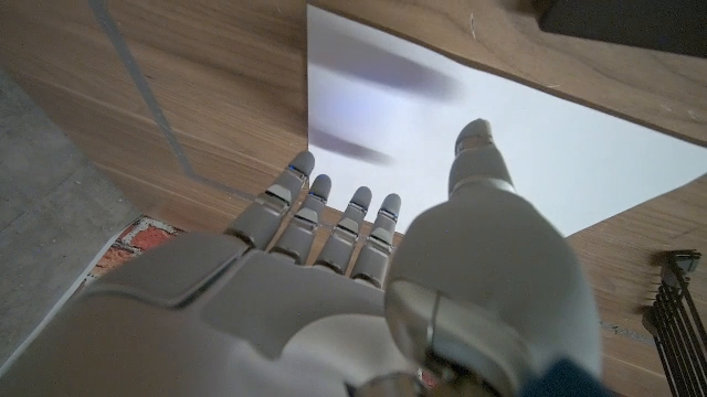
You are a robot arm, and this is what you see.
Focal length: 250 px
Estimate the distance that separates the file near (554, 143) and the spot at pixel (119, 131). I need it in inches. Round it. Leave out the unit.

20

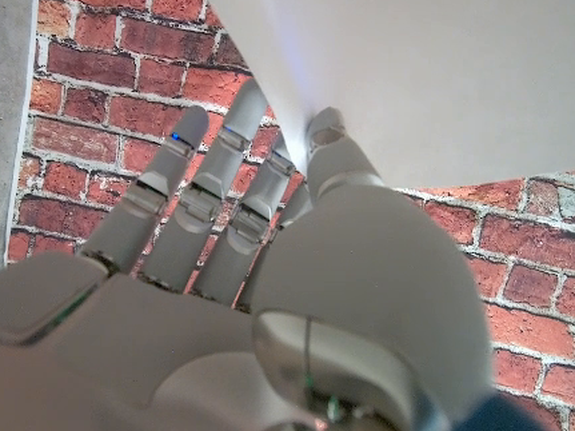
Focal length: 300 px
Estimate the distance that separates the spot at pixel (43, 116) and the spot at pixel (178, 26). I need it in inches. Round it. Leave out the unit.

12

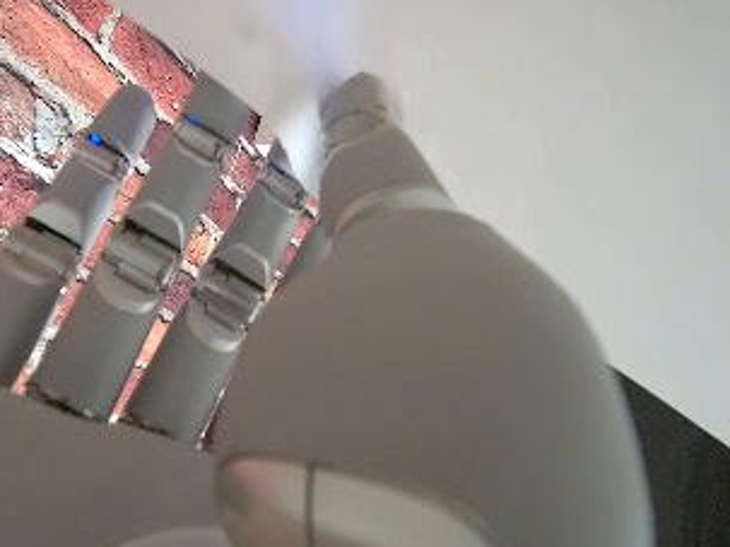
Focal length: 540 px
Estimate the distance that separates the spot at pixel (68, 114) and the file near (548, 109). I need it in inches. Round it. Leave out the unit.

18

